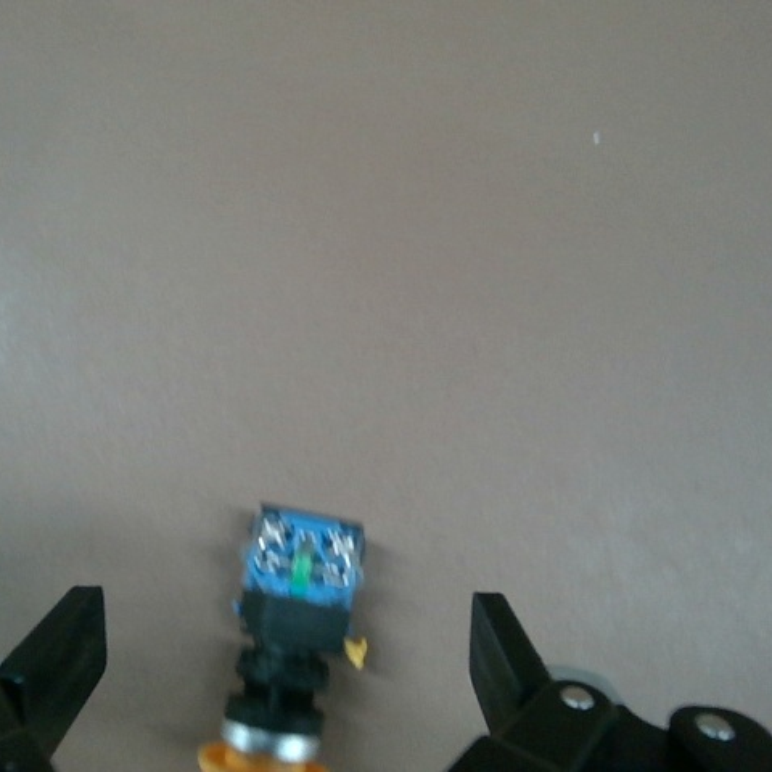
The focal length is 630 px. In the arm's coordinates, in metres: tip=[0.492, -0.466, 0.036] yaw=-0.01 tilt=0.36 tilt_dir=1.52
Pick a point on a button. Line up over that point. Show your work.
Button: at (296, 621)
Going straight down, the gripper lands at: (291, 624)
Offset right in the image: about 0.002 m
Offset up in the image: about 0.001 m
Image right, in the arm's axes = (cos(yaw), sin(yaw)) = (cos(-0.01), sin(-0.01)) = (1.000, -0.010)
Image up, in the arm's axes = (-sin(yaw), cos(yaw)) = (0.010, 1.000)
Move = offset right * image right + offset up * image up = 0.002 * (1.000, -0.010) + 0.001 * (0.010, 1.000) = (0.002, 0.001) m
Target = tip + move = (0.492, -0.466) + (0.002, 0.001) = (0.494, -0.465) m
Length of the move = sqrt(0.002^2 + 0.001^2) = 0.002 m
Lined up already (within 0.02 m)? 0.002 < 0.02, so yes
